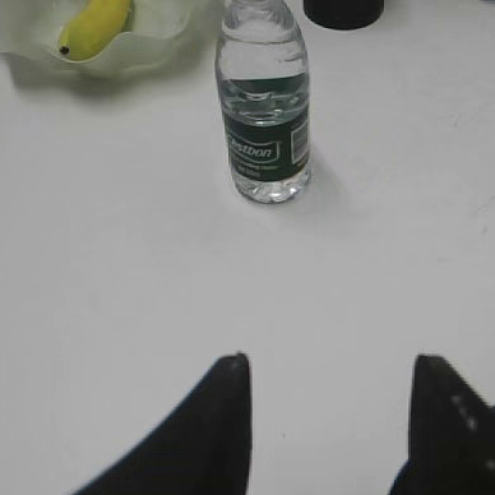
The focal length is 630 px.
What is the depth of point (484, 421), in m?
0.092
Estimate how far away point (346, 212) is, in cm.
44.6
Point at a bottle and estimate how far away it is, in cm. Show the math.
Position in the image: (262, 69)
Opposite edges: (216, 76), (308, 75)
Apparent span = √((308 - 216)² + (76 - 75)²) = 92 px
True span ≈ 5.5 cm
Distance = focal length × true span / apparent span = 630 × 5.5 / 92 = 37.7 cm
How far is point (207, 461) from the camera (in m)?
0.084
